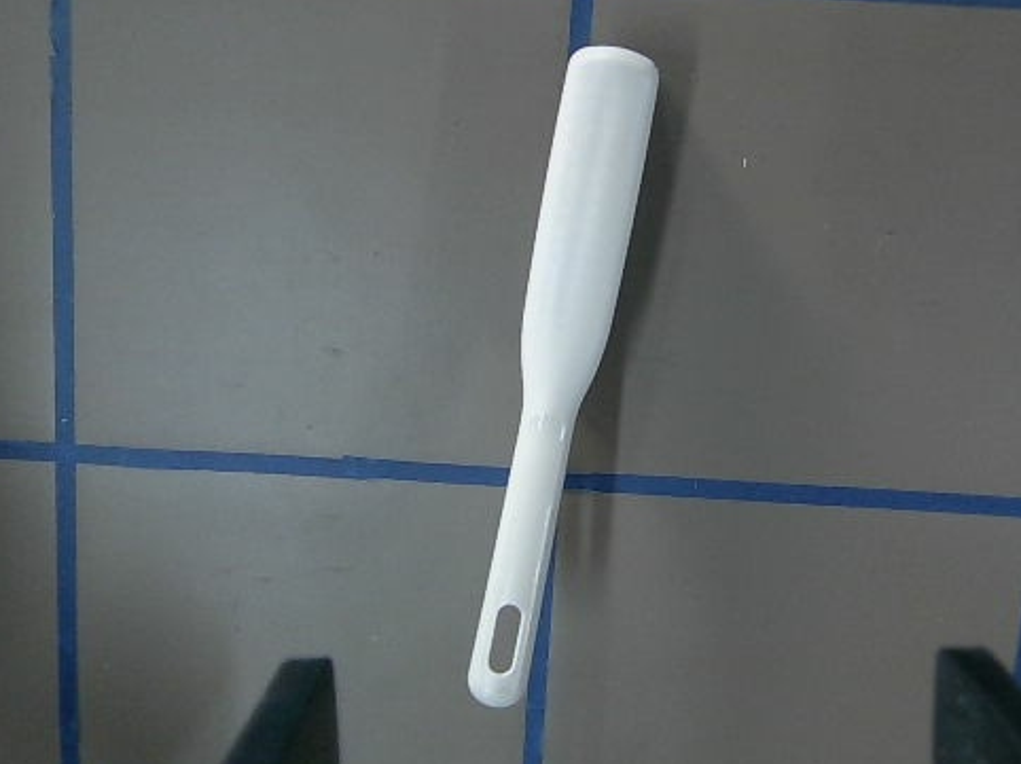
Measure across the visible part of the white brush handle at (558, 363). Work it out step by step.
Real span ~ 27.6 cm
Edges: (496, 704), (617, 49)
Span in the image = sqrt((617 - 496)**2 + (704 - 49)**2) = 666 px
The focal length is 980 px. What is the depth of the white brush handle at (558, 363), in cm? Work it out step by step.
Distance from the camera = focal length * real span / span in the image = 980 * 27.6 / 666 = 40.6 cm
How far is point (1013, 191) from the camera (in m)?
0.458
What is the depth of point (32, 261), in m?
0.475
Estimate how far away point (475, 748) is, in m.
0.506
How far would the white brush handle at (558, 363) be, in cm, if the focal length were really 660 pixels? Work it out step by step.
Distance from the camera = focal length * real span / span in the image = 660 * 27.6 / 666 = 27.4 cm
